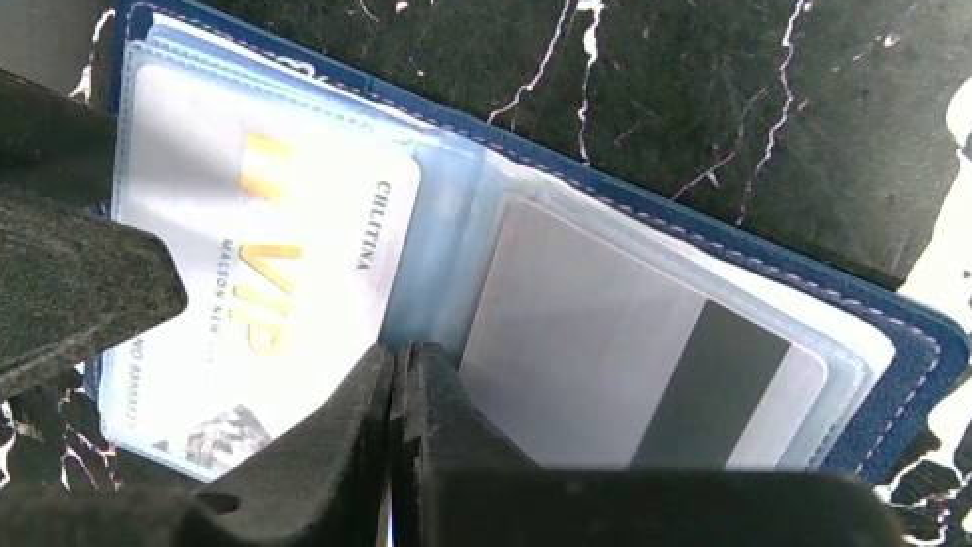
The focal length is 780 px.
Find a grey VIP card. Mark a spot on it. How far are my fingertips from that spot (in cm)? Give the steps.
Where the fingertips would meet: at (398, 356), depth ~ 14.9 cm
Grey VIP card: at (605, 364), depth ~ 13.1 cm
Forward = object depth - fingertip depth = 13.1 - 14.9 = -1.8 cm
Right of the fingertips ~ 3.6 cm
Down from the fingertips ~ -0.1 cm
Distance = sqrt(forward**2 + right**2 + down**2) = sqrt((-1.8)**2 + 3.6**2 + (-0.1)**2) = 4.0 cm
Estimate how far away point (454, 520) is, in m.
0.03
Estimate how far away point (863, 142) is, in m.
0.11
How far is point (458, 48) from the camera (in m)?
0.13
